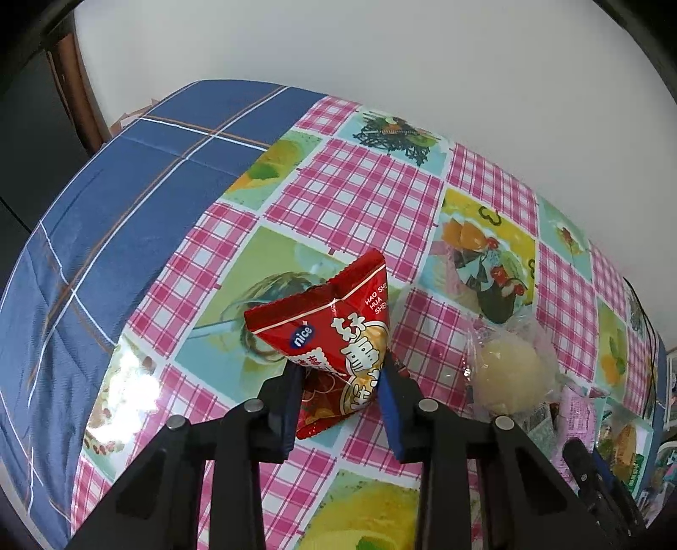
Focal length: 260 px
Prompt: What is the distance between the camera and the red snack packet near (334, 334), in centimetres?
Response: Estimated at 10.1 centimeters.

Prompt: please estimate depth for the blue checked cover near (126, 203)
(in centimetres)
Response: Estimated at 18.2 centimeters.

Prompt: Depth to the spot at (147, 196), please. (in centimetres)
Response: Roughly 18.7 centimeters.

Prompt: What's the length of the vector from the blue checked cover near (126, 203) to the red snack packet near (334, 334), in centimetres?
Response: Around 24.4 centimeters, point to point.

